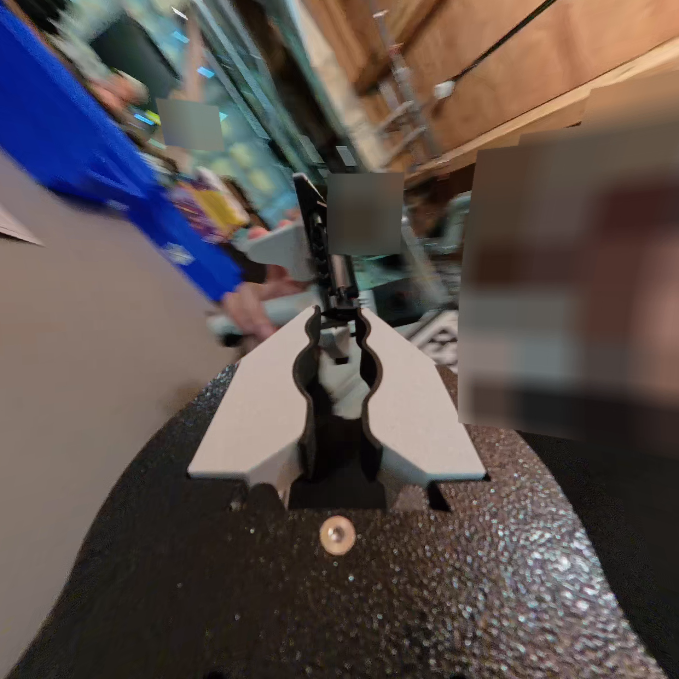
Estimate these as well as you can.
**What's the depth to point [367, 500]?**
The depth is 24.7 cm.

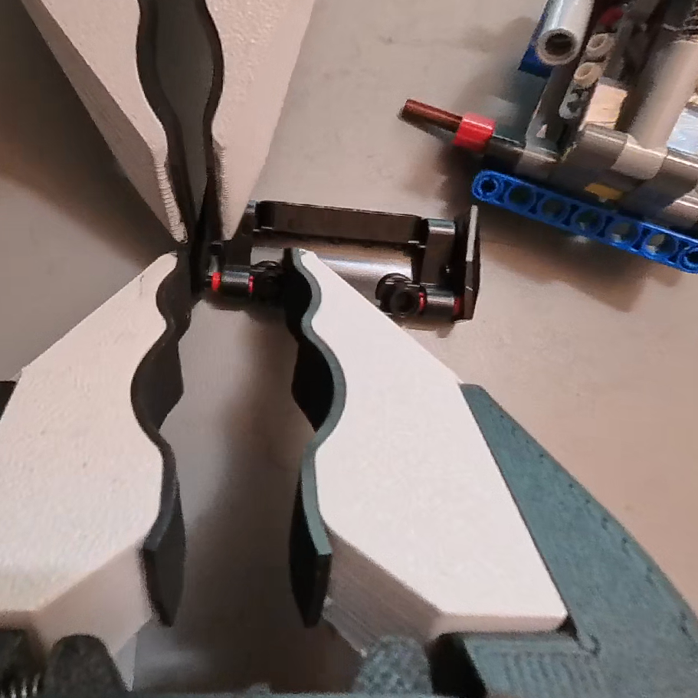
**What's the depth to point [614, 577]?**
The depth is 7.5 cm.

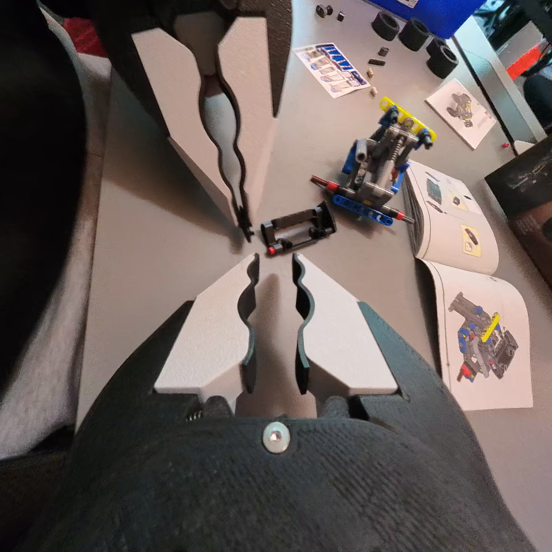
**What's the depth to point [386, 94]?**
The depth is 31.5 cm.

